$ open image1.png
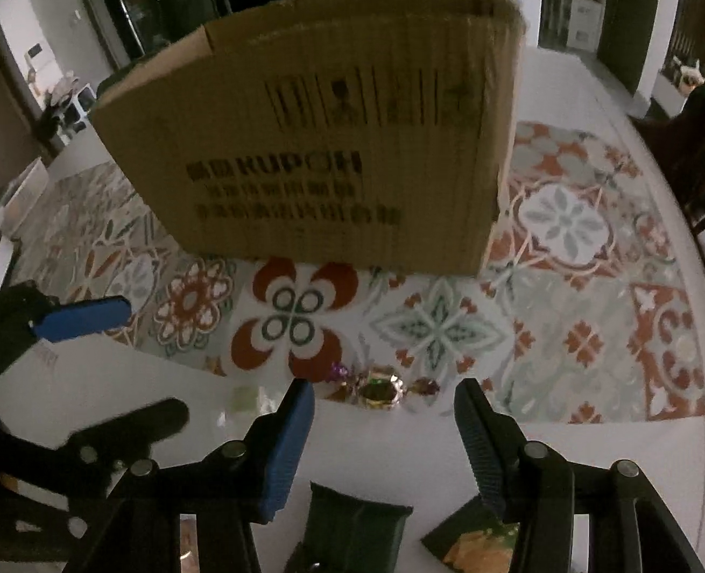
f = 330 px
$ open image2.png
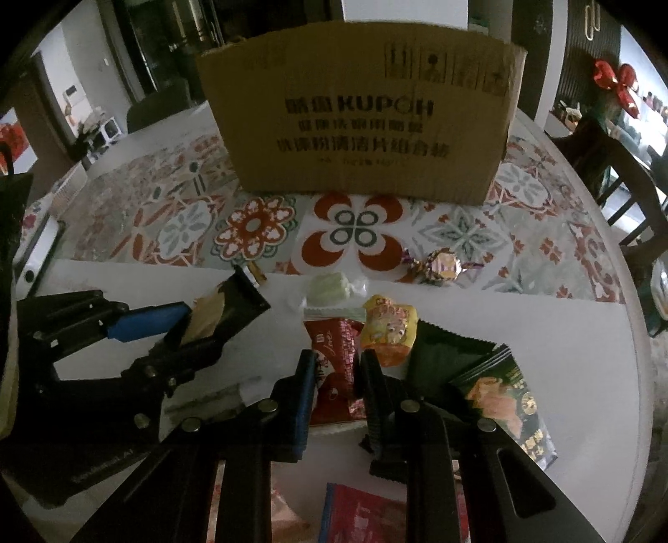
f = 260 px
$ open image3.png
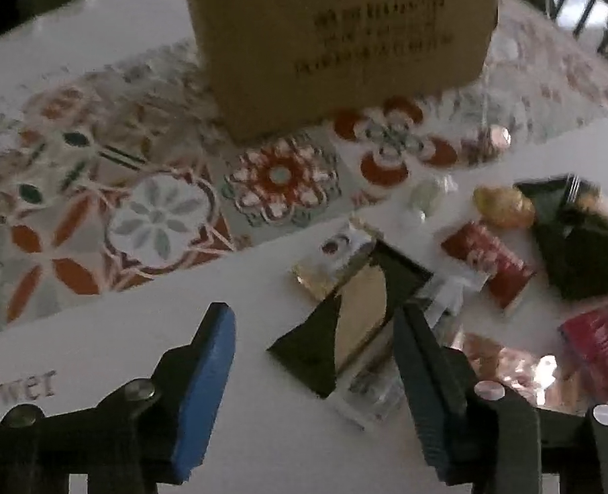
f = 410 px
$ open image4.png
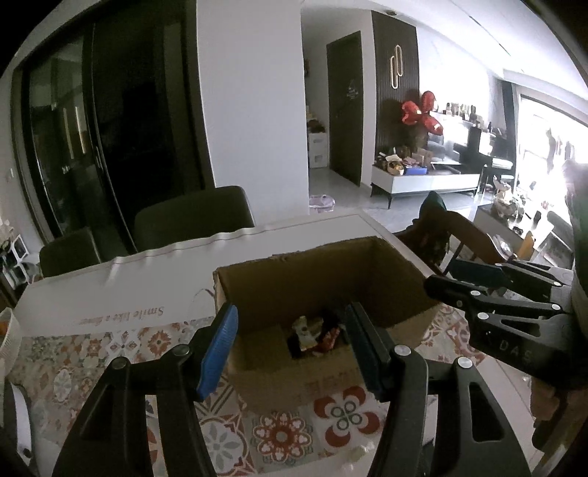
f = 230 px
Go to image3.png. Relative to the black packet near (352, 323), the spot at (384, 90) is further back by three inches.
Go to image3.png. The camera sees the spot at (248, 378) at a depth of eight inches.
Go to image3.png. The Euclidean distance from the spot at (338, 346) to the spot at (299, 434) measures two inches.
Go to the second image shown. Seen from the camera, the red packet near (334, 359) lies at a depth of four inches.
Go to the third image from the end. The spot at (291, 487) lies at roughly four inches from the camera.
